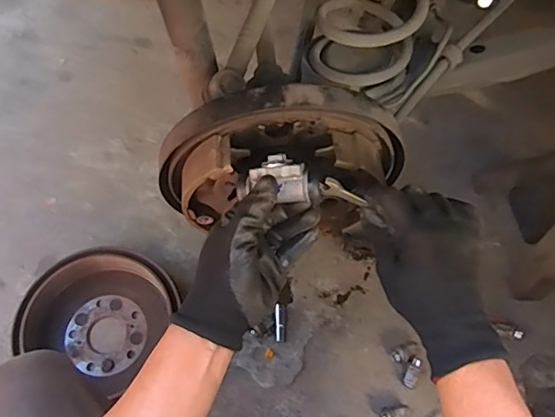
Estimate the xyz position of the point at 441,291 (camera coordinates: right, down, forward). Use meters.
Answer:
(0.131, 0.067, 0.420)

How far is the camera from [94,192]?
3.270ft

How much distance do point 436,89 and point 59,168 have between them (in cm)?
73.1

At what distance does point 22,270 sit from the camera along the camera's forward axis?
35.31 inches

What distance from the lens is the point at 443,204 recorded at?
1.522ft

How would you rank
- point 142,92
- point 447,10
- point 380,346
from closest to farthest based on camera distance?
point 447,10
point 380,346
point 142,92

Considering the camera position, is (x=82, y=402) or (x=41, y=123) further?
(x=41, y=123)

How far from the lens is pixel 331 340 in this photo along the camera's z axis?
87.0 cm

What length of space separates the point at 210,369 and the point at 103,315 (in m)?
0.509

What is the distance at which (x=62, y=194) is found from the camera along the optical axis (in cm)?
98.5

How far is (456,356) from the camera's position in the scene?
411 mm

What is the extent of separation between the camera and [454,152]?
3.541 ft

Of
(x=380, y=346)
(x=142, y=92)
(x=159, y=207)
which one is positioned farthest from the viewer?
(x=142, y=92)

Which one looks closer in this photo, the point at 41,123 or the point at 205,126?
the point at 205,126

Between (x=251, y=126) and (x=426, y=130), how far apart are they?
0.715m

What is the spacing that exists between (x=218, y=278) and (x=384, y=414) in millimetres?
506

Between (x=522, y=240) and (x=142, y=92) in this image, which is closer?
(x=522, y=240)

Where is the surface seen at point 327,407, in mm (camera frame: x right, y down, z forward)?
(78, 317, 815)

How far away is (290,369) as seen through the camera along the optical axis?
2.747ft

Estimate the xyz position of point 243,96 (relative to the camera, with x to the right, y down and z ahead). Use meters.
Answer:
(-0.032, -0.104, 0.474)

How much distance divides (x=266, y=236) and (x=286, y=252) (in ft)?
0.081

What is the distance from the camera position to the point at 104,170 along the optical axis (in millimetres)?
1022

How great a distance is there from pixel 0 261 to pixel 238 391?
49.6cm
